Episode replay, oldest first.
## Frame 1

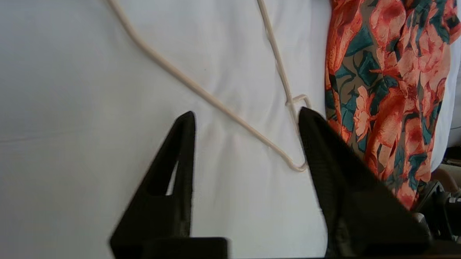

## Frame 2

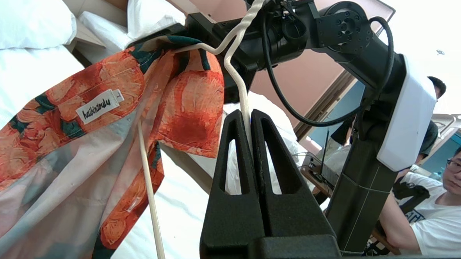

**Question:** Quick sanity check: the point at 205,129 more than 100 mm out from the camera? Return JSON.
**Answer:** {"value": true}

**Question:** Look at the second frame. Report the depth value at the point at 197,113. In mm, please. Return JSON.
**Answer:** {"value_mm": 198}

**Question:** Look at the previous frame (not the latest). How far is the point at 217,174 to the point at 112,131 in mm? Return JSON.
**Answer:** {"value_mm": 74}

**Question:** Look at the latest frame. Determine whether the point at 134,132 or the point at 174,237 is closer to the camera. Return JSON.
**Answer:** {"value": "point at 134,132"}

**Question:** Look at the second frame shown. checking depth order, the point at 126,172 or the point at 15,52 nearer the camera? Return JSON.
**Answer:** {"value": "point at 126,172"}

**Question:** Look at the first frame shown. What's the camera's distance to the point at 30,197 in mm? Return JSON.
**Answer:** {"value_mm": 93}

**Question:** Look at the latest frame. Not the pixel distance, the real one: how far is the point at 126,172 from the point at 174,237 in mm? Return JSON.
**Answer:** {"value_mm": 415}

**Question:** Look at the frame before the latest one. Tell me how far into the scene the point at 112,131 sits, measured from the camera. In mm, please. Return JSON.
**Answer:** {"value_mm": 114}

